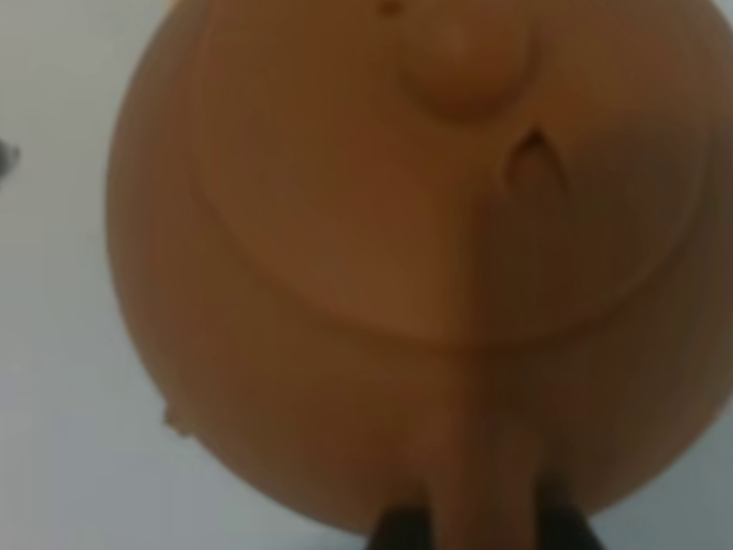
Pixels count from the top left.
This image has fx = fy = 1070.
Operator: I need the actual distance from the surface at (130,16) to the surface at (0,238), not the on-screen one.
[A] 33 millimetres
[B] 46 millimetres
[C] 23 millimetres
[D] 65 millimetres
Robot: B
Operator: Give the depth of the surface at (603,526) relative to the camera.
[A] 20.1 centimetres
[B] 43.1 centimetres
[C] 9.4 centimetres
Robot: A
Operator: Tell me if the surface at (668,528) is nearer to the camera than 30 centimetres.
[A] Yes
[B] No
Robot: A
